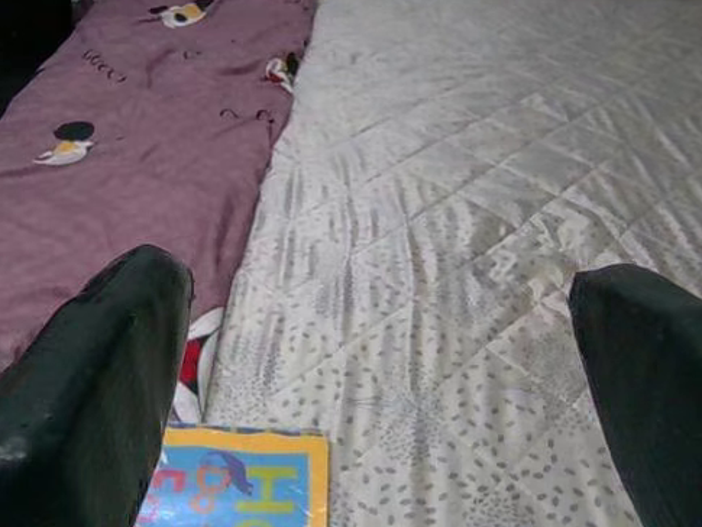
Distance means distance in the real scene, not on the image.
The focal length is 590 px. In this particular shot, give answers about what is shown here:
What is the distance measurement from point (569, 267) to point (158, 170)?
533 mm

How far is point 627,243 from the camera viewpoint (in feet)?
2.40

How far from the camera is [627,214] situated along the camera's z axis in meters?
0.77

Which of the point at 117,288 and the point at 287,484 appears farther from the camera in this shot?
the point at 287,484

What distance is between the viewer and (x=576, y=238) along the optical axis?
737mm

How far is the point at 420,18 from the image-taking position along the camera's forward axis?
124.4 cm

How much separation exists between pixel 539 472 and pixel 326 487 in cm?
18.2

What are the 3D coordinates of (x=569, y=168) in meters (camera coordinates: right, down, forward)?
(0.310, -0.135, 0.849)

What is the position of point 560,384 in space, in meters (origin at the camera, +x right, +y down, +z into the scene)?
(0.201, 0.116, 0.577)

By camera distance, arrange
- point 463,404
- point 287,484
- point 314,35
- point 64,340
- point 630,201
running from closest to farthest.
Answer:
point 64,340 < point 287,484 < point 463,404 < point 630,201 < point 314,35

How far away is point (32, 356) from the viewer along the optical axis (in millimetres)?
65

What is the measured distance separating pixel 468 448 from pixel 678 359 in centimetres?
47.9

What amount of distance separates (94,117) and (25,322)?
16.46 inches

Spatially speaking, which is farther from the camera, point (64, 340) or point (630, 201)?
point (630, 201)

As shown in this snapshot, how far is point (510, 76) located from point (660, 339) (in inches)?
41.97

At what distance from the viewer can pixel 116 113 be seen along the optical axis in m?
0.89

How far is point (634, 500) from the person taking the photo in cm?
8.6

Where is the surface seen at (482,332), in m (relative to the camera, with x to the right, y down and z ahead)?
(0.136, 0.072, 0.622)

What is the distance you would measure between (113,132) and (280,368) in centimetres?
48.4

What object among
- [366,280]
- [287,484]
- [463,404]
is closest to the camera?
[287,484]

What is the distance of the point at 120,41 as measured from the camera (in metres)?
1.05

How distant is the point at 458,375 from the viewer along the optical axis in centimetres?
58.1

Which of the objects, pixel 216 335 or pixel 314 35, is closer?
pixel 216 335
